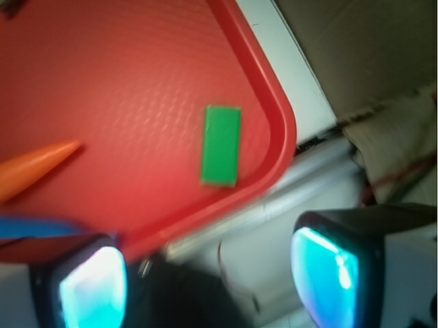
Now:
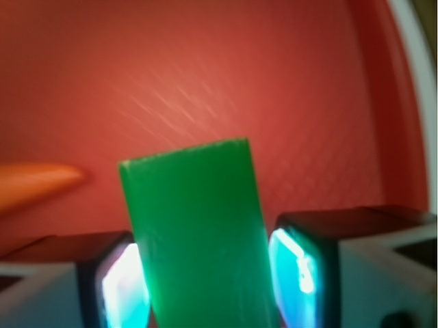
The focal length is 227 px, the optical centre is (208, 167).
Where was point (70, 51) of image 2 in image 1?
[54, 72]
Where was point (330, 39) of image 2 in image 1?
[214, 24]
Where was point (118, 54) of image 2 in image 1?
[86, 66]
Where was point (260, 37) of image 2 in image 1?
[170, 34]
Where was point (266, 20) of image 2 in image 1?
[171, 22]
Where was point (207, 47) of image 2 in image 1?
[139, 49]
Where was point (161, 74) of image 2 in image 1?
[115, 72]
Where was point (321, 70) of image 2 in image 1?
[213, 44]
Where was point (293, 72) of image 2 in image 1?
[196, 50]
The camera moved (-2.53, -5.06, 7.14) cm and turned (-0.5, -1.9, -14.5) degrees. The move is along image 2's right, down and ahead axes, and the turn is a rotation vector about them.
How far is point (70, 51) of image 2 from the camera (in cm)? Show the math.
Match in image 1: (54, 72)
Lens distortion: too large to triangulate
Estimated depth ~ 12.4 cm
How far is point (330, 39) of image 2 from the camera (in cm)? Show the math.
Match in image 1: (214, 24)
Lens distortion: too large to triangulate
Estimated depth ~ 12.3 cm
